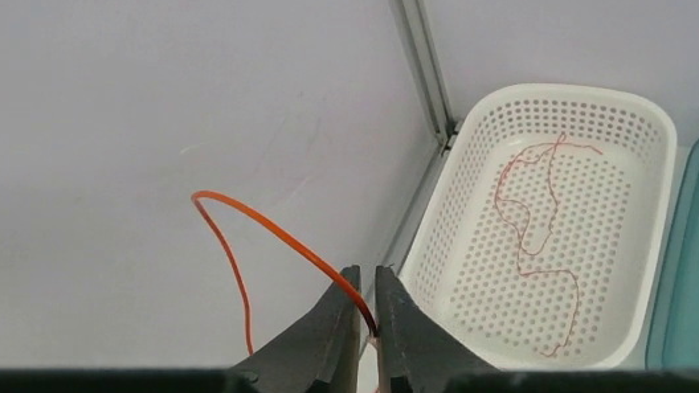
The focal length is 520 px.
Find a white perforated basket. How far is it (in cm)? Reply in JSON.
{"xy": [559, 168], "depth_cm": 67.0}
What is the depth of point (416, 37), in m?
0.665
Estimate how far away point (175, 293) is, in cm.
44.1
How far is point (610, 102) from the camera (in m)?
0.611
